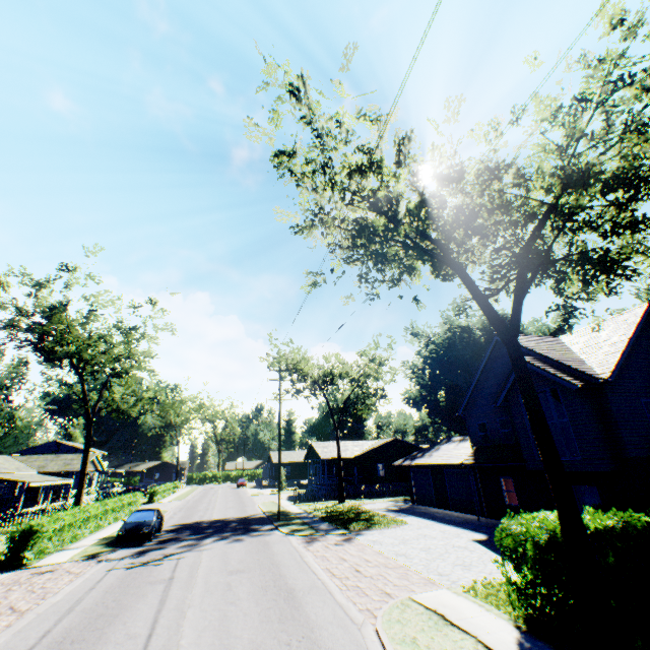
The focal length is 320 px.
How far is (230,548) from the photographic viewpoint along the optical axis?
16781mm

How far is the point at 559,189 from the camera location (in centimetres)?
1141

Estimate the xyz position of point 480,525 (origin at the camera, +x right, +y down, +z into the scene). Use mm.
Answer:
(9384, 12074, 19562)

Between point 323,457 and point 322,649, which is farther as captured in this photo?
point 323,457

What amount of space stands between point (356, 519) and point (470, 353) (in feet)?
124

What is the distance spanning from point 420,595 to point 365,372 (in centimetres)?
2937

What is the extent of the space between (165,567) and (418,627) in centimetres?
1162

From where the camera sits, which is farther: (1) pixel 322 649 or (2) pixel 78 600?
(2) pixel 78 600

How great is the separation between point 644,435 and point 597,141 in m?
13.2

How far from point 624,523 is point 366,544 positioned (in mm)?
11173

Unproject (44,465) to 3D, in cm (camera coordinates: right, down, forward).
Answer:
(-3672, 1839, 4250)

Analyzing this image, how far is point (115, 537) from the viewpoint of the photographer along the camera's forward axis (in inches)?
815

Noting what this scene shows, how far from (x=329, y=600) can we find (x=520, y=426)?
1419 cm

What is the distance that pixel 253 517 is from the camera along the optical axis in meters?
27.0

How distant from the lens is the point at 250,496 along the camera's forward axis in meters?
46.3

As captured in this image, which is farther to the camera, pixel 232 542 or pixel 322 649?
pixel 232 542

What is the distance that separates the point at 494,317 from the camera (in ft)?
37.0

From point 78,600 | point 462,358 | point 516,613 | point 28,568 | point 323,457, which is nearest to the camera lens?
point 516,613

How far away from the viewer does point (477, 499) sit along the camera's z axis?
22.7 m

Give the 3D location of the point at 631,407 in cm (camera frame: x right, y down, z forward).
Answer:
(1455, 393, 1545)

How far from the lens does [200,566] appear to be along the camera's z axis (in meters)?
14.1

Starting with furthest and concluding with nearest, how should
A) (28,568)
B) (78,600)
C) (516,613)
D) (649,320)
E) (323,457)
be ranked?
(323,457) → (649,320) → (28,568) → (78,600) → (516,613)

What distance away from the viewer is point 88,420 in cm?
3194
